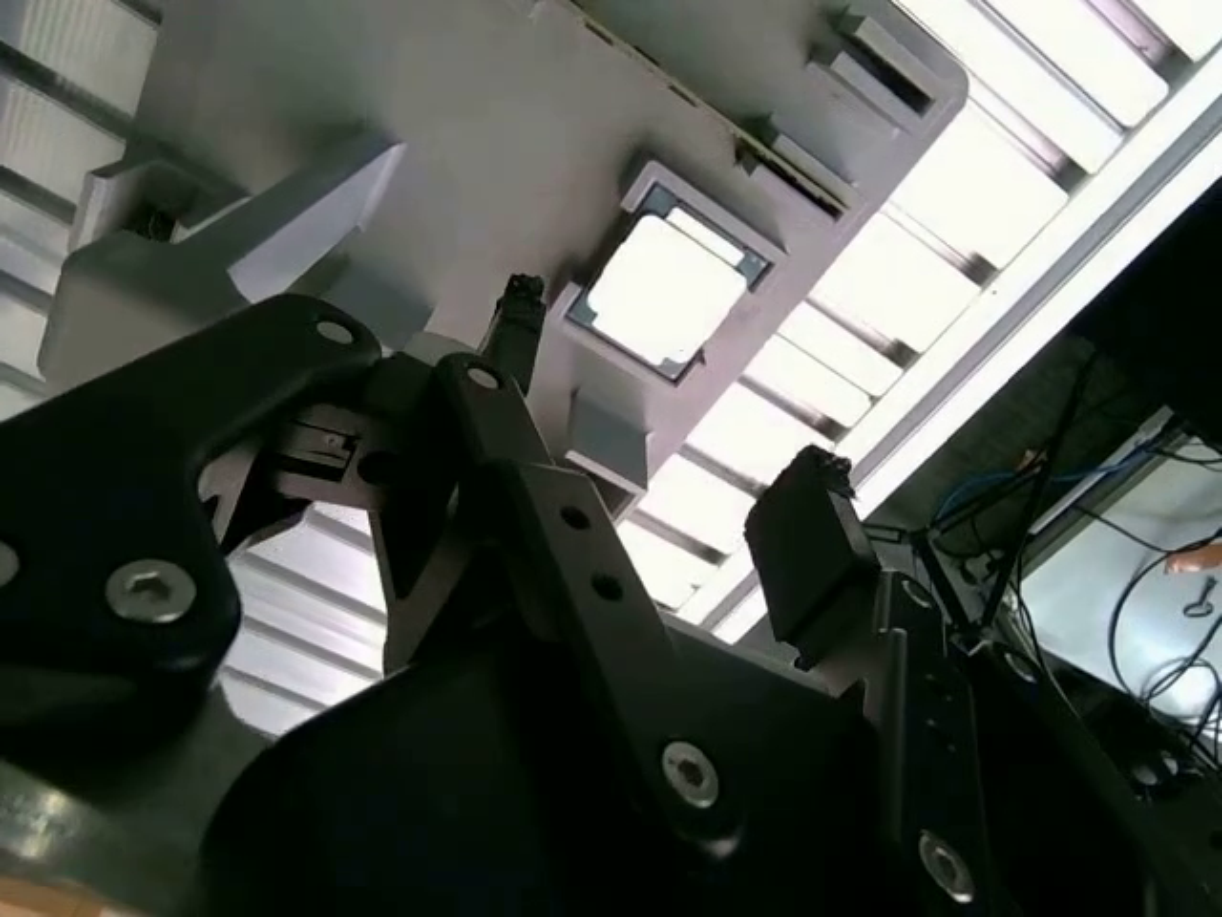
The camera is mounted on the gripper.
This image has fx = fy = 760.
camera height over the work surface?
10.3 inches.
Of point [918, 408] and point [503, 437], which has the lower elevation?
Point [918, 408].
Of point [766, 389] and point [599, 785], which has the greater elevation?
Point [599, 785].
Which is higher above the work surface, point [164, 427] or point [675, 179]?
Point [164, 427].
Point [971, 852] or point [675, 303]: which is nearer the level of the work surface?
Point [675, 303].
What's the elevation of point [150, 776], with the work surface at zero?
9.0 inches.
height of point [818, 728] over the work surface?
8.2 inches.
